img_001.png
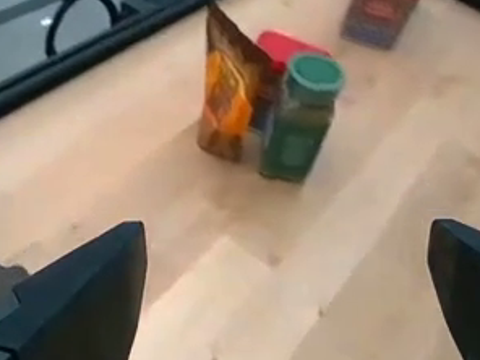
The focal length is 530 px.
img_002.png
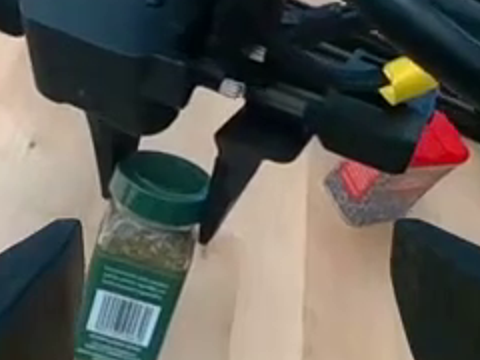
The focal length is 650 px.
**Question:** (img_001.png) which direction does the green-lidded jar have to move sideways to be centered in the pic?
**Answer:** Left

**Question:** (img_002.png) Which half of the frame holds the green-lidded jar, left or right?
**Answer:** Left

